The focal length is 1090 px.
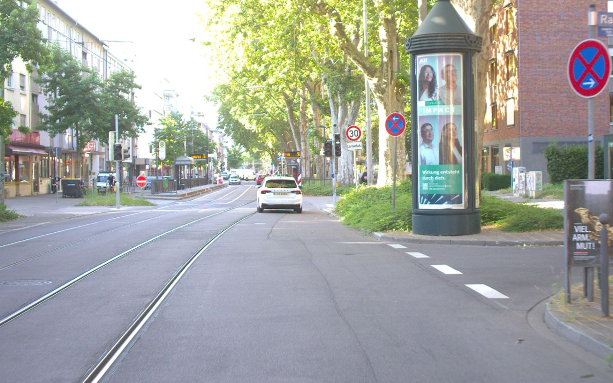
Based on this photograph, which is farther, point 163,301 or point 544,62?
point 544,62

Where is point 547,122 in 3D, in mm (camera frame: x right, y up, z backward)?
(15406, 4112, -69248)

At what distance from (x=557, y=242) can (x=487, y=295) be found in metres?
9.31

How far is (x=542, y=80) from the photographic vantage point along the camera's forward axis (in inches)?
2726

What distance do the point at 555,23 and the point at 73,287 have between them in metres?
58.6

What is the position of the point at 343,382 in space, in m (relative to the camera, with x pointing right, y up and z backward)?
(0.28, -1.36, -7.67)

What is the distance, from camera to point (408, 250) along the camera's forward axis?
20764 mm

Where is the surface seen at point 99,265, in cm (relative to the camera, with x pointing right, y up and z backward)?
(-340, -128, -1817)

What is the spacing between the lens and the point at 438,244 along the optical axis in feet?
75.9

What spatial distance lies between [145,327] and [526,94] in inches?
2409

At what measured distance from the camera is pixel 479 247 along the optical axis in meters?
21.3

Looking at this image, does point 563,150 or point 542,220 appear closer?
point 542,220

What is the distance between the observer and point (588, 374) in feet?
26.2

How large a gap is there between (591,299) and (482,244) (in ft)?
36.3

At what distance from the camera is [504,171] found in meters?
70.1

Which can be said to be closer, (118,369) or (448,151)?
(118,369)

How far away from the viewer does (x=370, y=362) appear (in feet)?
28.0

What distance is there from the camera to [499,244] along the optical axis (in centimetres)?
2230

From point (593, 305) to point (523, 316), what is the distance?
717 millimetres

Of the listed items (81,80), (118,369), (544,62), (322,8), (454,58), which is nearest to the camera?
(118,369)

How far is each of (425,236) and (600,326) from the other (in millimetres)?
14115

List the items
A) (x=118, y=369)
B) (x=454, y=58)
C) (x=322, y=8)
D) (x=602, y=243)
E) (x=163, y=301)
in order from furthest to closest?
1. (x=322, y=8)
2. (x=454, y=58)
3. (x=163, y=301)
4. (x=602, y=243)
5. (x=118, y=369)

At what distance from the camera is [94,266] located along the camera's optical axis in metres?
18.0
